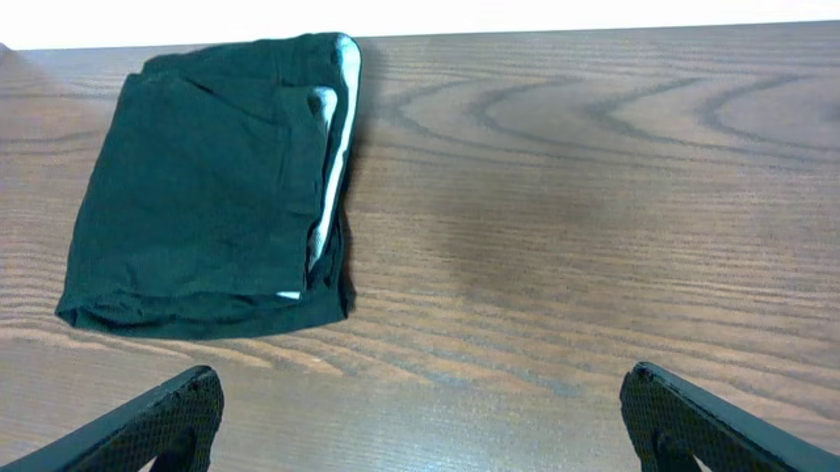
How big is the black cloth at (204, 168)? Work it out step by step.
Actual span ≈ 27.7 cm
Edge pixels: (202, 338), (207, 49)
Span in pixels = √((207 - 202)² + (338 - 49)²) = 289 px
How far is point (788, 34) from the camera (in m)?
0.389
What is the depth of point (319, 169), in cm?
35.7
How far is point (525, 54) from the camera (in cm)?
42.4
